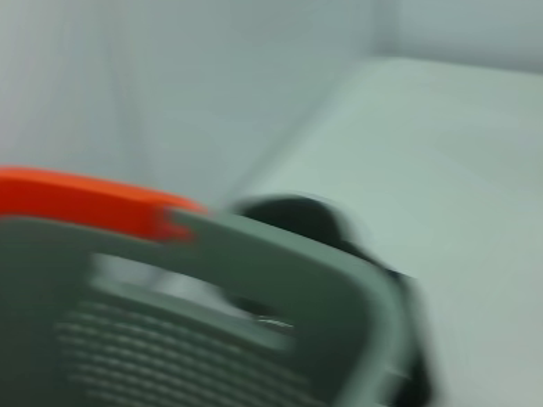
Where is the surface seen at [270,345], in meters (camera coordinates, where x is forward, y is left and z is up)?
(0.385, 0.000, -0.065)

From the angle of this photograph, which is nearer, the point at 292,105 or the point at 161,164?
the point at 161,164

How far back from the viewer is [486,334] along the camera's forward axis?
1.812 feet

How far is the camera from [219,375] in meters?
0.418

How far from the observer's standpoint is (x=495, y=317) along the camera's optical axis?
563mm

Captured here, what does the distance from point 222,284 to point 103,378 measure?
12.5cm

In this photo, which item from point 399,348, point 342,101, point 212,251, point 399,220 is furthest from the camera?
point 342,101

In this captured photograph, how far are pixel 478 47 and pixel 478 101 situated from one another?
0.080m

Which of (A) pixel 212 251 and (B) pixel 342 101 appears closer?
(A) pixel 212 251

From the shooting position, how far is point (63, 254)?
1.381ft

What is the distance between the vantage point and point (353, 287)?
32.5cm

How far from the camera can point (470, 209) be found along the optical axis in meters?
0.658

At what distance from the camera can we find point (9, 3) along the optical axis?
1.438ft

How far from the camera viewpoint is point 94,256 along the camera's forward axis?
416 millimetres

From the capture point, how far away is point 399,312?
306 mm

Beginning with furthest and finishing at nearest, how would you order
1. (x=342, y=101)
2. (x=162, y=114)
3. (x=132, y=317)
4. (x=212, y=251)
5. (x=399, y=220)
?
(x=342, y=101) → (x=399, y=220) → (x=162, y=114) → (x=132, y=317) → (x=212, y=251)

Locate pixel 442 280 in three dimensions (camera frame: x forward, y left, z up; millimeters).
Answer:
(598, -120, -54)

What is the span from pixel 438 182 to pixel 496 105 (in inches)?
5.03

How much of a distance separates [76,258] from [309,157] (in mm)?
353

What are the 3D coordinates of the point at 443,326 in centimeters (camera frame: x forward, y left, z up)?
(56.2, -11.4, -8.1)

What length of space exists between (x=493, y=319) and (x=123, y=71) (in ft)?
0.950

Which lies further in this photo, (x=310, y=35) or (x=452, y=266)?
(x=310, y=35)

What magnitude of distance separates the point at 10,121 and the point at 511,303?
13.49 inches
